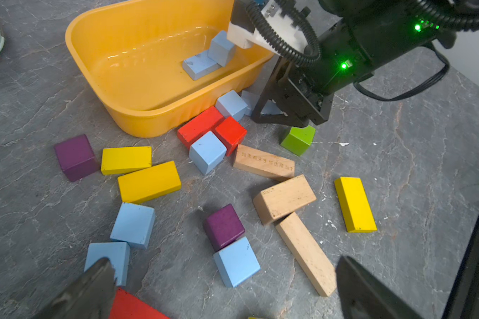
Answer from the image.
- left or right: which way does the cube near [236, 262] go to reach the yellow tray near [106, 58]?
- Left
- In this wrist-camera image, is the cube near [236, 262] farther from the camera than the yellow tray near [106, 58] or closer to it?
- Closer
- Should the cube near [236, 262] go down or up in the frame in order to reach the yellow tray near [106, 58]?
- Up
